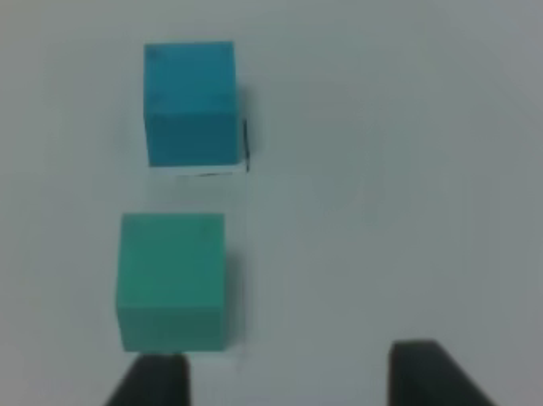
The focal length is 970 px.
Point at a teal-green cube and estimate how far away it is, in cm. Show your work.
Position in the image: (172, 285)
Edge pixels: (118, 283), (225, 283)
Apparent size = 225 − 118 = 107 px
Real size ≈ 4.0 cm
Distance = focal length × real size / apparent size = 970 × 4.0 / 107 = 36.3 cm
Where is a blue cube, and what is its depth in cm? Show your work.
Position in the image: (190, 89)
Edge pixels: (189, 43), (193, 165)
Apparent size = √((193 − 189)² + (165 − 43)²) = 122 px
Real size ≈ 5.5 cm
Distance = focal length × real size / apparent size = 970 × 5.5 / 122 = 43.7 cm
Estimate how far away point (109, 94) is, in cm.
46.8
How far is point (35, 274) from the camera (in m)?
0.405
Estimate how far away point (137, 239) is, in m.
0.372
